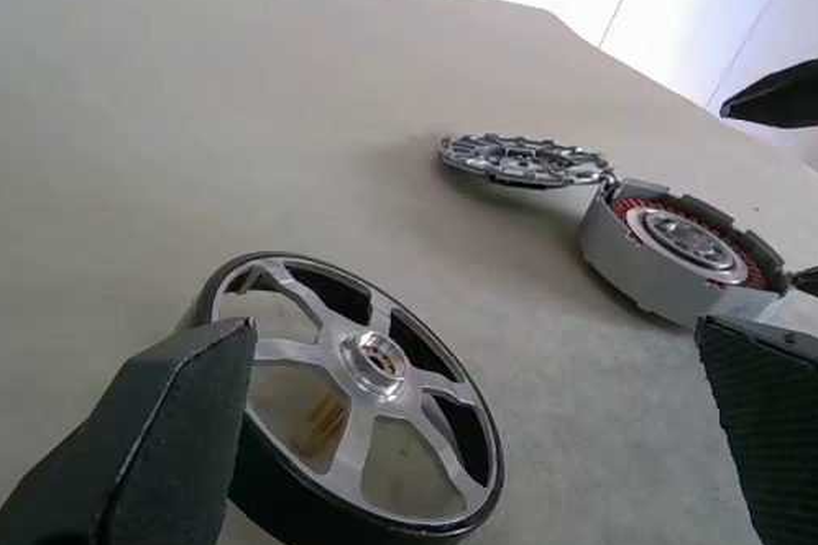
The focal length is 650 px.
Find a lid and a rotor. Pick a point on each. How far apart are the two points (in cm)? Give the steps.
Lid: pixel (519, 161), depth ≈ 31.8 cm
Rotor: pixel (353, 411), depth ≈ 13.2 cm
Difference across the image ≈ 10.8 cm
Depth difference = 31.8 - 13.2 = 18.6 cm
Straight-line distance = sqrt(difference across the image^2 + depth difference^2) = sqrt(10.8^2 + 18.6^2) = 21.5 cm
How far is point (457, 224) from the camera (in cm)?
27.5
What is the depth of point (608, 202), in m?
0.29
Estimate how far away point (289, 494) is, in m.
0.11
